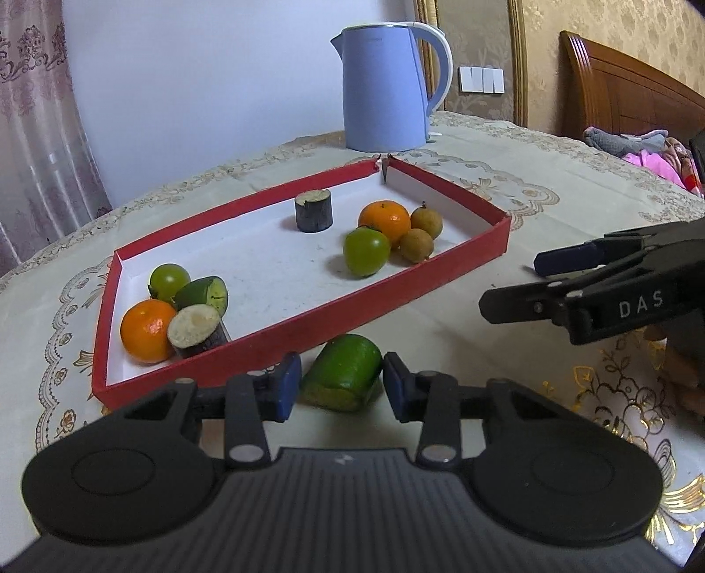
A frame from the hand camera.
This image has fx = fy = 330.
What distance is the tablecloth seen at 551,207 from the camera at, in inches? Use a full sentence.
The depth of the tablecloth seen at 551,207 is 12.1 inches.
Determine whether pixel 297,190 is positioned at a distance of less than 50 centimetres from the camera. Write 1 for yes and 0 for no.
1
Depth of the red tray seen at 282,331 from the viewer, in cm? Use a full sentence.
The estimated depth of the red tray seen at 282,331 from the camera is 16.5 centimetres.
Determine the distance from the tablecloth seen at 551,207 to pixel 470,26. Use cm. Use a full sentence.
The distance separating the tablecloth seen at 551,207 and pixel 470,26 is roughly 85.4 centimetres.
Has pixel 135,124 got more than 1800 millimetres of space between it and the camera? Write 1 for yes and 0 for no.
0
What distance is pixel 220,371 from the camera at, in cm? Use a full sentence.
Pixel 220,371 has a depth from the camera of 16.1 centimetres.
